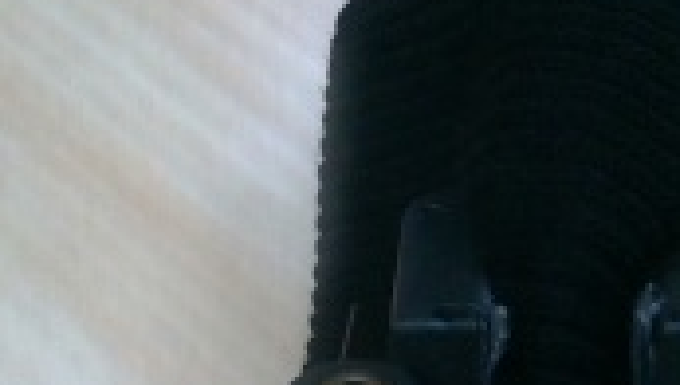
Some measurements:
- camera range to the surface at x=237, y=68: 7.5 in
- the surface at x=190, y=210 camera range: 6.9 in
- estimated 3D distance, the surface at x=481, y=21 to the surface at x=509, y=351: 1.3 in
- farther one between the surface at x=638, y=92 and the surface at x=92, y=64: the surface at x=92, y=64
- the surface at x=481, y=21 distance from lens: 3.4 in
- depth reading for the surface at x=509, y=351: 3.0 in
